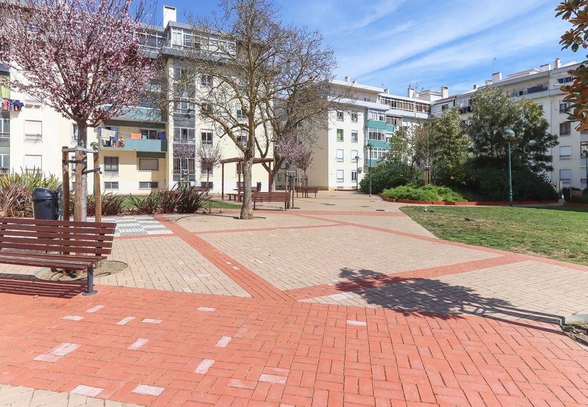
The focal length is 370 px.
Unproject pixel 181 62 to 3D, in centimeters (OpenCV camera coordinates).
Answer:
(-456, -573, 1495)

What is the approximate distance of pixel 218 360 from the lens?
3185 mm

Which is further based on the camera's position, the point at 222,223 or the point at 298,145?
the point at 298,145

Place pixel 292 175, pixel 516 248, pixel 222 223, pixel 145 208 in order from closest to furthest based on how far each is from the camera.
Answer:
1. pixel 516 248
2. pixel 222 223
3. pixel 145 208
4. pixel 292 175

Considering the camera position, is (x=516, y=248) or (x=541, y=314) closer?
(x=541, y=314)

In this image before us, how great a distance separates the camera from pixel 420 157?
107 feet

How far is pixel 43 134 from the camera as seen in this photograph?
1328 inches

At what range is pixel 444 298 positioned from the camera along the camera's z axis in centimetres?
500

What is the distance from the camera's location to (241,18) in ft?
42.2

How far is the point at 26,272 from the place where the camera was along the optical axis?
597 cm

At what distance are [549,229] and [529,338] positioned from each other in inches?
375

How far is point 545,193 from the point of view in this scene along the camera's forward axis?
88.8 ft

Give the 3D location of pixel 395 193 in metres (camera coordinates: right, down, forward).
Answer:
(7.31, -0.77, 26.98)

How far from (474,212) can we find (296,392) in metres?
16.7

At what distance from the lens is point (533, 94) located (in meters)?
45.9

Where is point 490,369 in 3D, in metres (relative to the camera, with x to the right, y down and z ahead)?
(1.59, 1.34, 3.11)

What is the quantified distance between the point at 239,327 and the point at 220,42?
1260cm

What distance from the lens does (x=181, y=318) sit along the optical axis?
13.5 feet

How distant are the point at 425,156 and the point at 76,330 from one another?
1236 inches

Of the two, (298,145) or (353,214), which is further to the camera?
(298,145)

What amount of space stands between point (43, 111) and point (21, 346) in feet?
122

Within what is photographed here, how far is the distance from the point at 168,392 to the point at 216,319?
4.54 feet

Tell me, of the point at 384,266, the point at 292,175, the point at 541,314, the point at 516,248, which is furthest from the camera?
the point at 292,175
